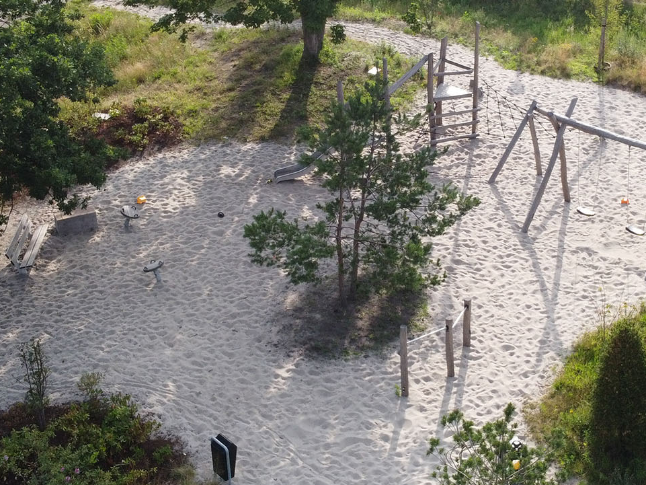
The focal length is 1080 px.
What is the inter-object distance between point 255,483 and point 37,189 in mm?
5348

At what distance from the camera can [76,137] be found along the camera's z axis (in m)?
19.8

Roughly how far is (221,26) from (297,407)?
1398 centimetres

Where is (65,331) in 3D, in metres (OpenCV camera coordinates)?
(-3.83, 1.33, 15.95)

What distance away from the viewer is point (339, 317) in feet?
52.5

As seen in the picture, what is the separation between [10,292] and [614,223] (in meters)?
9.92

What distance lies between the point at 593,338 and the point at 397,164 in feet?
12.1

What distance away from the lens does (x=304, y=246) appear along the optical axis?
48.4 feet

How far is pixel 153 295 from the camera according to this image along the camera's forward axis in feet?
54.5

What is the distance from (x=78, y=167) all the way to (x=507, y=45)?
39.8 feet

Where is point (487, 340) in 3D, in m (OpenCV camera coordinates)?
(2.33, 1.39, 15.45)

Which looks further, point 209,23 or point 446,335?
point 209,23

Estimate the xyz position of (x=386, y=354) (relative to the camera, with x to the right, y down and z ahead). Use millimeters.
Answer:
(896, 1566, 15259)

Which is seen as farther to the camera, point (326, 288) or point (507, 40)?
point (507, 40)

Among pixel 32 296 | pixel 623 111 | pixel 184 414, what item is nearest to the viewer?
pixel 184 414

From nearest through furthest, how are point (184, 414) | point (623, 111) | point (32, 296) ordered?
point (184, 414) < point (32, 296) < point (623, 111)

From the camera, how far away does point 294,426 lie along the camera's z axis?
1401 cm

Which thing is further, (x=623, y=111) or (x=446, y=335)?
(x=623, y=111)

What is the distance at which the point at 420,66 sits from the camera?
807 inches

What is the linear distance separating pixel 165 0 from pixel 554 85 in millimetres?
10173

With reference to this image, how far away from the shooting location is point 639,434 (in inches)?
509

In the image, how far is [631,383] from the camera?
12.8m

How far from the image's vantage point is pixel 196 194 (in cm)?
1918
